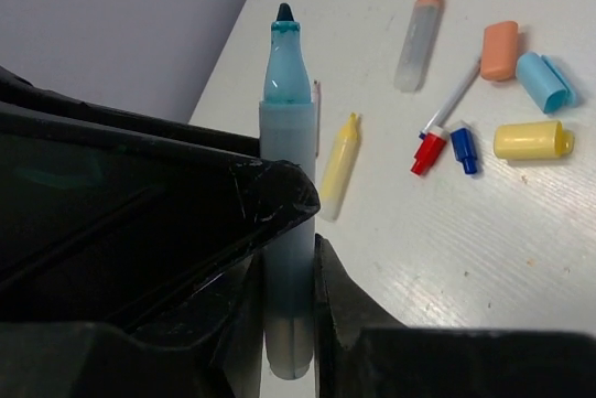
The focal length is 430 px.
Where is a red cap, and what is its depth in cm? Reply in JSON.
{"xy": [433, 143], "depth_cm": 33.6}
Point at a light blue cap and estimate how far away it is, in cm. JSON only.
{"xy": [543, 81], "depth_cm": 27.7}
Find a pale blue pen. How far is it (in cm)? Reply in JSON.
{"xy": [286, 113], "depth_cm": 10.5}
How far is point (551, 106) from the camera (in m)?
0.281
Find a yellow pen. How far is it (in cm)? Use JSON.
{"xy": [345, 149], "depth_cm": 40.5}
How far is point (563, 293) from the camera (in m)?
0.259
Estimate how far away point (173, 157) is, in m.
0.094
